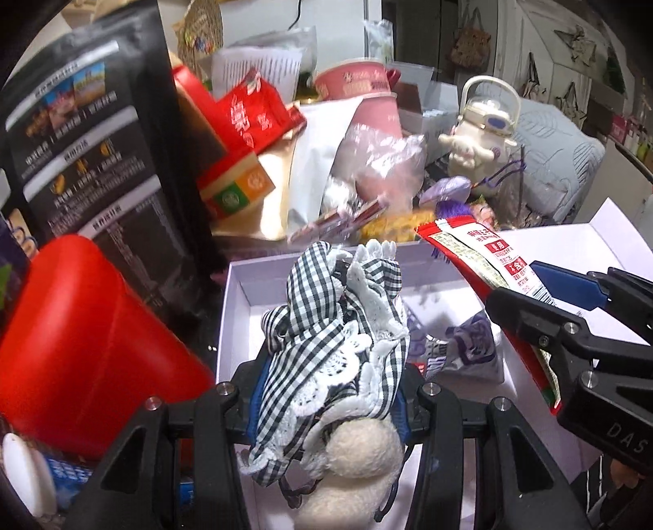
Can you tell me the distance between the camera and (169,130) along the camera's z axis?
0.367ft

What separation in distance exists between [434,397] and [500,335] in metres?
0.153

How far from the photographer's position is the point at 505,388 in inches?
5.94

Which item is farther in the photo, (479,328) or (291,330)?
(479,328)

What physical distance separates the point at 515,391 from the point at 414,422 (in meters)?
0.163

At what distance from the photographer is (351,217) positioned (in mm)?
189

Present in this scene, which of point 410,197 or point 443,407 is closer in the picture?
point 443,407

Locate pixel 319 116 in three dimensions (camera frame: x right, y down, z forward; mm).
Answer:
(-6, -157, 211)

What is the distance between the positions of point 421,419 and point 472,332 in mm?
107

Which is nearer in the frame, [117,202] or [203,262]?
[117,202]

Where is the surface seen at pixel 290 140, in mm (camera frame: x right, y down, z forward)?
(-35, -136, 225)

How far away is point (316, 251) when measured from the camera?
3.90 inches

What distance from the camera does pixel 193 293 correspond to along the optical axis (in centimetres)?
18.5

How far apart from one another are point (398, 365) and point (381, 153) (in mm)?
146

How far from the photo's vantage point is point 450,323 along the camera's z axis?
19.6 centimetres

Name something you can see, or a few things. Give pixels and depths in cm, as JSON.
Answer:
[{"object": "open white box", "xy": [235, 310], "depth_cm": 17.3}]

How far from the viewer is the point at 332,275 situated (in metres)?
0.091

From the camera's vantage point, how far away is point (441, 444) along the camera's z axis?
0.051 meters
